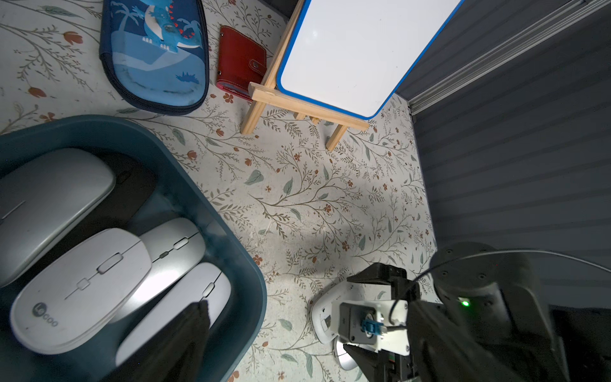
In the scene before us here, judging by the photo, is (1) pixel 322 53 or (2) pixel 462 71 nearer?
(1) pixel 322 53

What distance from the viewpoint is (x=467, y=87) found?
0.676 m

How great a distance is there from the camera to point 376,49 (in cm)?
29.6

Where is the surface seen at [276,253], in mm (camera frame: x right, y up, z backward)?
(-43, -88, -320)

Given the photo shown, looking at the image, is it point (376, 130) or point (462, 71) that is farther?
point (462, 71)

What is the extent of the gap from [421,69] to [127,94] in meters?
0.750

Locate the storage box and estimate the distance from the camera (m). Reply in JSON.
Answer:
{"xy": [231, 237], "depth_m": 0.225}

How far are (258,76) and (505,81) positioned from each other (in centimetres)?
69.4

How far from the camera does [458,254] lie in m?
0.202

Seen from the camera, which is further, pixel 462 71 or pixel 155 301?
pixel 462 71

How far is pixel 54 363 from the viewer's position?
0.170m

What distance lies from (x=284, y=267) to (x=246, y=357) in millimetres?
111

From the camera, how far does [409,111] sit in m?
0.728

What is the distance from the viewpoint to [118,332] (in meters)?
0.201

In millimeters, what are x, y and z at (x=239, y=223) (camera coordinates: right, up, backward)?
(-92, -43, -298)

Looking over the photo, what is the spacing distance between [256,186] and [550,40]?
804 mm

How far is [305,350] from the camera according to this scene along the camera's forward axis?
0.310 m

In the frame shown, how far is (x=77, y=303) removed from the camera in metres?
0.160
